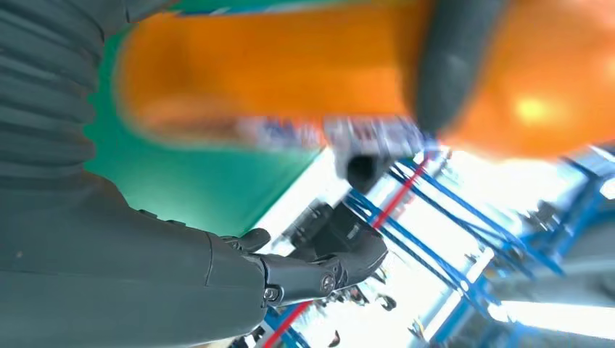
What's the camera's distance to the point at (249, 183)?
A. 60.0 cm
B. 41.6 cm

A

What's the depth to the point at (246, 186)?
A. 34.2 cm
B. 19.4 cm
C. 106.4 cm
D. 60.3 cm

D

Report the depth value at the point at (183, 205).
A. 22.4 cm
B. 10.5 cm
C. 48.1 cm

C

Not the pixel distance, the real one: how far is the point at (275, 218) from the point at (183, 205)?
A. 66.8 cm
B. 35.9 cm

B

How far does the point at (184, 217) lie from the point of view of this shot?
A. 318.4 cm
B. 171.8 cm
C. 92.7 cm
D. 50.0 cm

D

From where this photo was taken, how far away is the point at (180, 174)?
A. 25.2 cm
B. 43.8 cm

B

